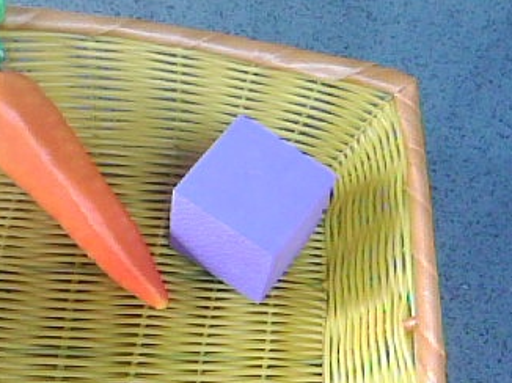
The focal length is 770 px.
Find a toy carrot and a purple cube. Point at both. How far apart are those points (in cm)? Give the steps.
Toy carrot: pixel (8, 116), depth ≈ 36.5 cm
Purple cube: pixel (250, 203), depth ≈ 37.3 cm
Gap across the image ≈ 11.9 cm
Depth gap = 37.3 − 36.5 = 0.8 cm
Distance = √(gap across the image² + depth gap²) = √(11.9² + 0.8²) = 11.9 cm
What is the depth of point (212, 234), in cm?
37.8
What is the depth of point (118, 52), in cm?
40.3
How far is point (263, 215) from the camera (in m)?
0.371
